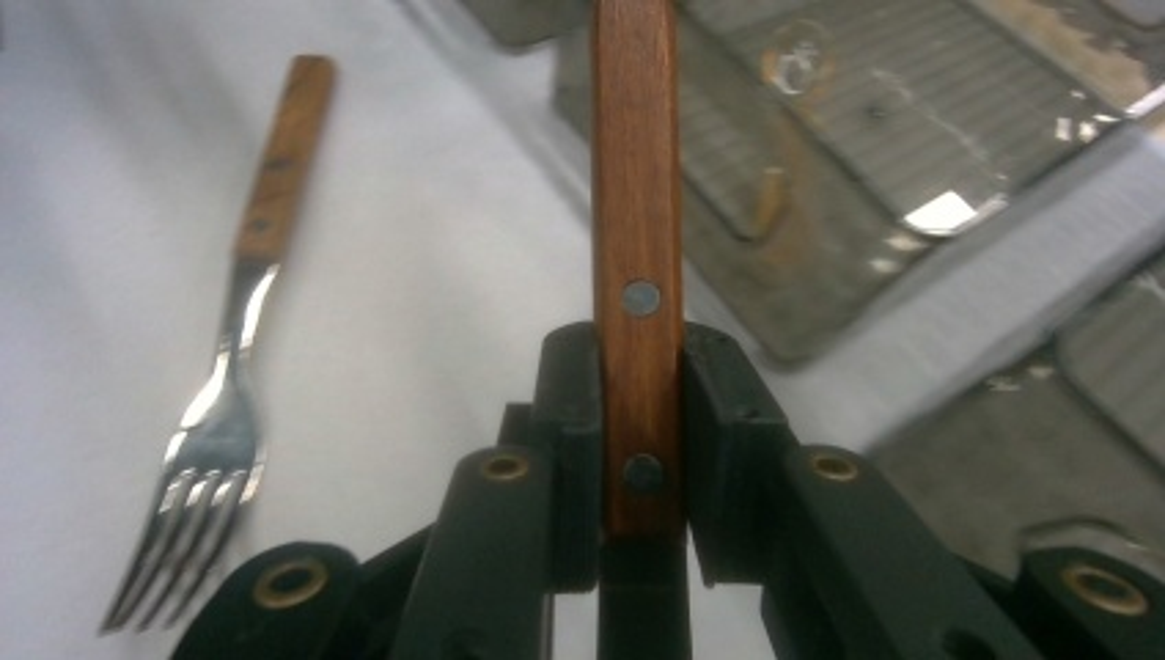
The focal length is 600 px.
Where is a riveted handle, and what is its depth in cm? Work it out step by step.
Location: (636, 207)
Edge pixels: (594, 270), (679, 268)
Apparent size = √((679 - 594)² + (270 - 268)²) = 85 px
Real size ≈ 1.2 cm
Distance from the camera = focal length · real size / apparent size = 600 · 1.2 / 85 = 8.5 cm
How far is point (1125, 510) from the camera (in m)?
0.191
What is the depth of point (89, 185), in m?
0.201
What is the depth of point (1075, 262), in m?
0.242
